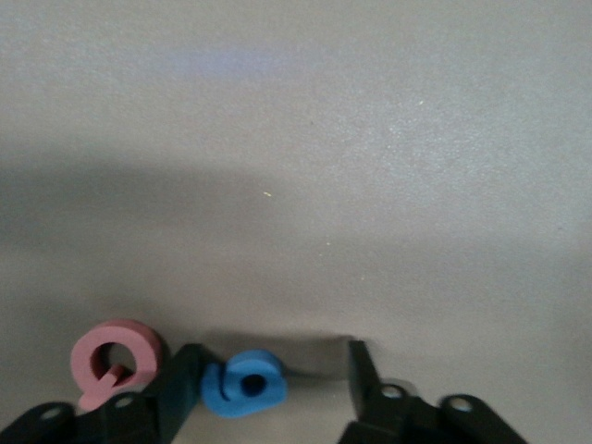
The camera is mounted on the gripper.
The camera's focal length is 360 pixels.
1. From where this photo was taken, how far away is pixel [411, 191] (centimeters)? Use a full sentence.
The distance between the camera and pixel [411, 191] comes out to 14.7 centimetres.
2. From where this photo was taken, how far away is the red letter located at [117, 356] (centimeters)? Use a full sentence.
The distance between the camera and the red letter located at [117, 356] comes out to 14.6 centimetres.
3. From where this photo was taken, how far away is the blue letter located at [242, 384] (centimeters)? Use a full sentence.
The distance between the camera and the blue letter located at [242, 384] comes out to 14.3 centimetres.
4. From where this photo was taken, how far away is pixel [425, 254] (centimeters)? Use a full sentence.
The distance between the camera and pixel [425, 254] comes out to 15.2 centimetres.
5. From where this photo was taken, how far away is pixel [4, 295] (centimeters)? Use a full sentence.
The distance between the camera and pixel [4, 295] comes out to 13.9 centimetres.
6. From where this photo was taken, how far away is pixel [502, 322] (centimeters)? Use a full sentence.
The distance between the camera and pixel [502, 322] comes out to 16.0 centimetres.
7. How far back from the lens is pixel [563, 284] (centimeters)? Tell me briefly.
Looking through the camera, pixel [563, 284] is about 16.0 centimetres away.
